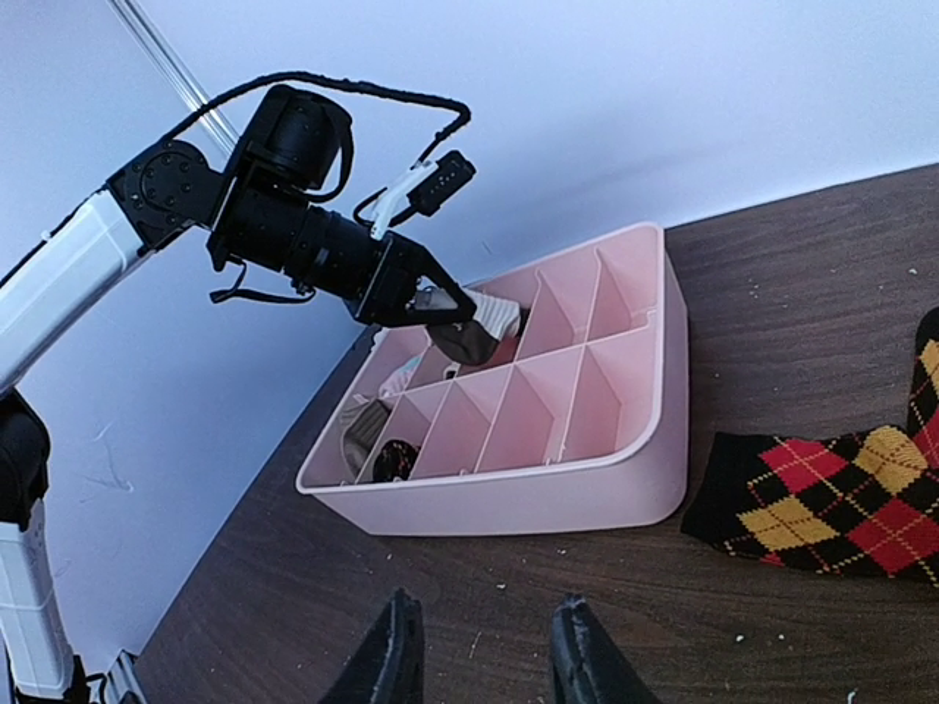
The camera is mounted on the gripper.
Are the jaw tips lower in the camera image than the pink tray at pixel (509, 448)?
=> Yes.
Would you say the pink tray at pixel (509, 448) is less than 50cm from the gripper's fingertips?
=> Yes.
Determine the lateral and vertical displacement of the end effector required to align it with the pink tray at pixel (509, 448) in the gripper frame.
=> Right: 2.0cm, then down: 11.2cm.
